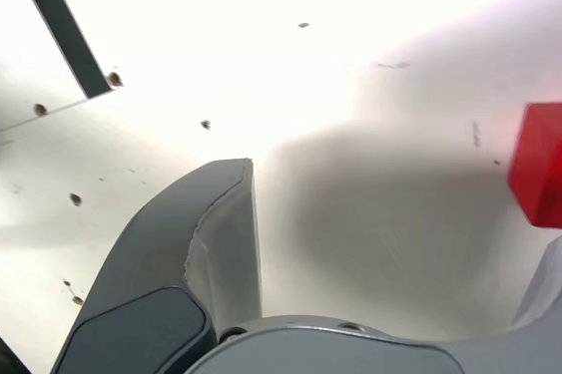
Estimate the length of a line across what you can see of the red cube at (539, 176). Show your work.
True size ~ 5.3 cm
Edge pixels: (539, 103), (539, 226)
Apparent size = 226 - 103 = 123 px
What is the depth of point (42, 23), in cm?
21.7
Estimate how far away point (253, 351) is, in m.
0.061
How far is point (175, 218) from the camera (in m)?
0.095
